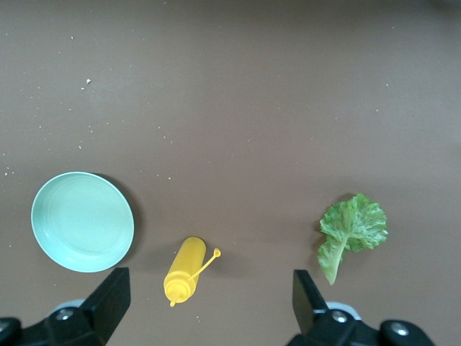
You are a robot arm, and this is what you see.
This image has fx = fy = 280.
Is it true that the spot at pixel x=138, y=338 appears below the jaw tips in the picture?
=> Yes.
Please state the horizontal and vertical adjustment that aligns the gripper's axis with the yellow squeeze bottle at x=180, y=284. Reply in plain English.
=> The sideways and vertical offset from the gripper's axis to the yellow squeeze bottle at x=180, y=284 is 62 mm left and 125 mm down.
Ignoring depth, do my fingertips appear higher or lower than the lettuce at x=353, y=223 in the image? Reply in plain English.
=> In the image, the fingertips appear lower than the lettuce at x=353, y=223.
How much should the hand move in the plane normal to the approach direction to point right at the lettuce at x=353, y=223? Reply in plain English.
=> The in-plane displacement from the gripper axis to the lettuce at x=353, y=223 amounts to 236 mm right and 71 mm down.
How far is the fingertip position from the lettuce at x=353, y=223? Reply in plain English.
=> The lettuce at x=353, y=223 lies roughly 417 mm from the fingertips.
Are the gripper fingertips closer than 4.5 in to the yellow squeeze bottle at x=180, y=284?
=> No.
